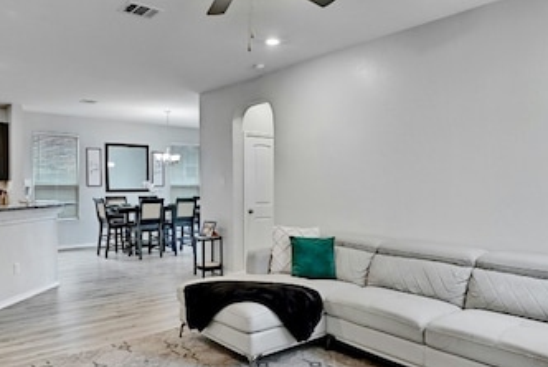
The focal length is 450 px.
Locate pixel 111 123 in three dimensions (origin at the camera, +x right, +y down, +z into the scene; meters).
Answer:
(-3.53, -1.29, 9.72)

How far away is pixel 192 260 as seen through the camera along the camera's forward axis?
7843 mm

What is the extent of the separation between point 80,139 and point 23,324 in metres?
5.74

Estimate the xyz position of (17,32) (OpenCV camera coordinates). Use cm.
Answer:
(-233, -136, 407)

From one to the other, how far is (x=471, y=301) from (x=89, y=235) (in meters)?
8.18

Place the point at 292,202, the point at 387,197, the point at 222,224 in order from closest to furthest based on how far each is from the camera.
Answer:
the point at 387,197 → the point at 292,202 → the point at 222,224

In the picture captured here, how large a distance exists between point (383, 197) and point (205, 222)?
10.4 ft

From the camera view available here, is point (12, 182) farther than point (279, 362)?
Yes

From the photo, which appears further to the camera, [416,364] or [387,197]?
[387,197]

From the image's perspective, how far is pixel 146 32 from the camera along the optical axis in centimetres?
414

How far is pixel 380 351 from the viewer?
3.25 meters

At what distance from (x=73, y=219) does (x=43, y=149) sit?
151 centimetres

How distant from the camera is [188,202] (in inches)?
345

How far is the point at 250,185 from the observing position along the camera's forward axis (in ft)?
21.1

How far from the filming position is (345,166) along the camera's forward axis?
4.71 meters

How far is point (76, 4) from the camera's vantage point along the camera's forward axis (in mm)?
3464

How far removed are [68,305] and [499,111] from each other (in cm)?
470

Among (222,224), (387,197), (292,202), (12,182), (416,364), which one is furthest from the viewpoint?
(12,182)

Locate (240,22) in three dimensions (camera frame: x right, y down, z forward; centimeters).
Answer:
(-30, -138, 391)

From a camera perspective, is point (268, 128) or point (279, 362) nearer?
point (279, 362)

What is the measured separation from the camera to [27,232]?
17.3 ft

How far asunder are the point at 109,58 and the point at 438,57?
133 inches

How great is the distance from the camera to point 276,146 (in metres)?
5.52
